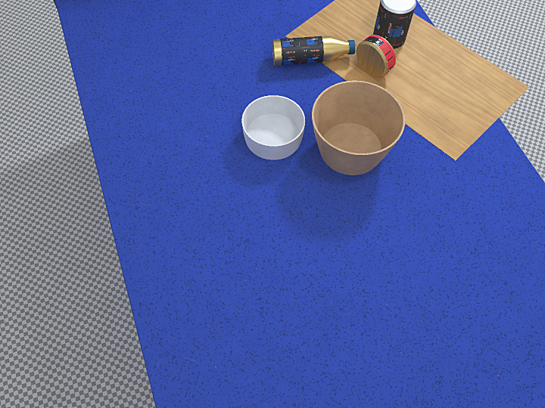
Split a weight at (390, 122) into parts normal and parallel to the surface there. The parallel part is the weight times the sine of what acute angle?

77 degrees

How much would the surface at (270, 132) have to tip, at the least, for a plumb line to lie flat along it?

90 degrees

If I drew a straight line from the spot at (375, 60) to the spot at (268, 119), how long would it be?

0.255 meters

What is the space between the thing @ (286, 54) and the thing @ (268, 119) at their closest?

0.112 meters

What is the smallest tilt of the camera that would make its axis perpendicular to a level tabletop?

29 degrees

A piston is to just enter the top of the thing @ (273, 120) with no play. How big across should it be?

0.118 meters

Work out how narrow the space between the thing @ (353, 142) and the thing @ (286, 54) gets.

0.143 meters

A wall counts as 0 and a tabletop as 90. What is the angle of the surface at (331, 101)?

12 degrees

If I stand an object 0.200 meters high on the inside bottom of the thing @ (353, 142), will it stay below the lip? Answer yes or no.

No

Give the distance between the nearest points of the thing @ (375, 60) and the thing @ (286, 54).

0.006 meters

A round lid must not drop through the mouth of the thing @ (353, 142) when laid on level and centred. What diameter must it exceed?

0.164 meters

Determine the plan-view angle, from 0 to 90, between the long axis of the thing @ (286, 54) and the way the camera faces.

84 degrees

